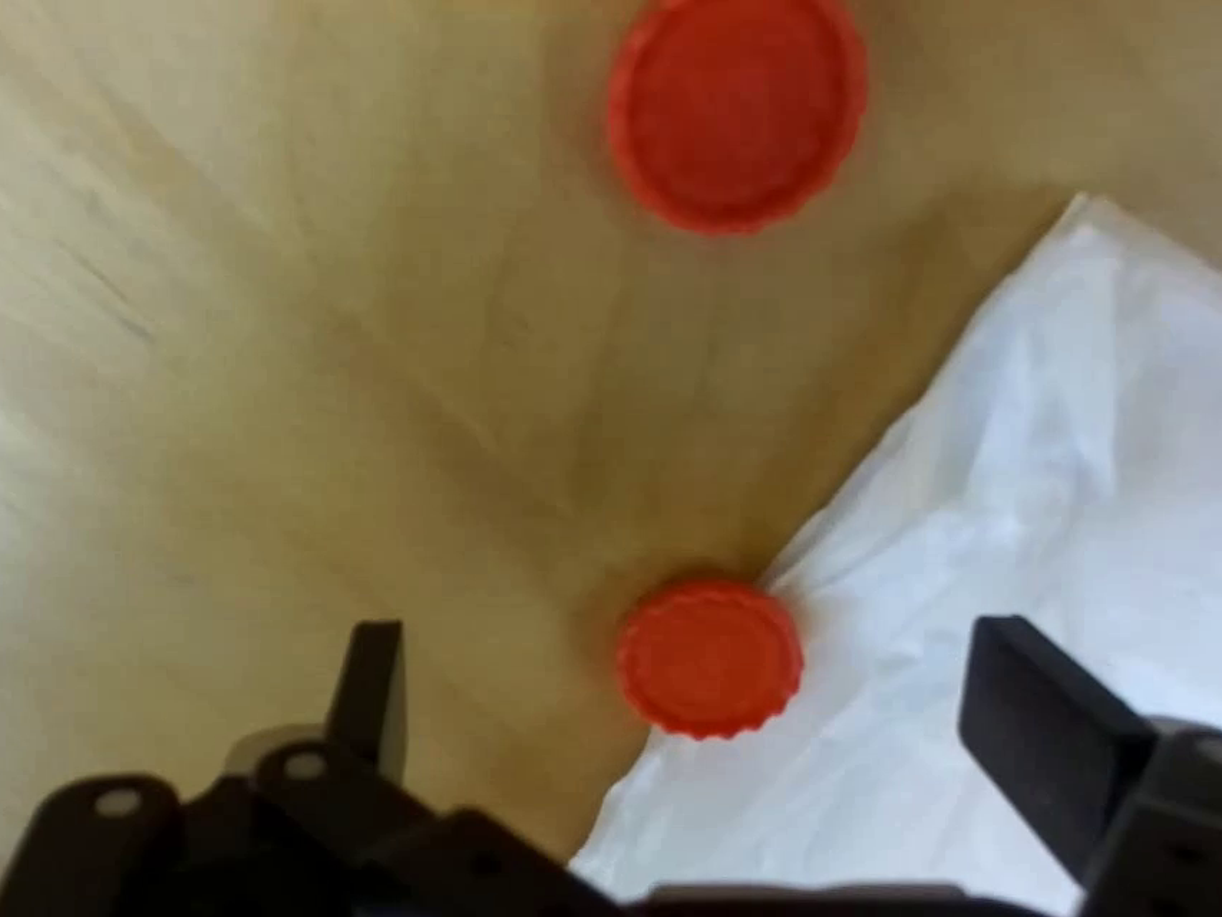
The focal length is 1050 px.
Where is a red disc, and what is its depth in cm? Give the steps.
Location: (712, 656)
Edges: (614, 657), (803, 657)
Size in pixels = 803 − 614 = 189 px
Real size ≈ 3.3 cm
Depth = focal length × real size ÷ size in pixels = 1050 × 3.3 ÷ 189 = 18.3 cm
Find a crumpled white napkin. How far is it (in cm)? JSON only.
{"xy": [1189, 458], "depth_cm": 17.1}
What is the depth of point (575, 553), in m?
0.178
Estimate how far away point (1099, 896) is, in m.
0.086
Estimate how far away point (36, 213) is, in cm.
14.0
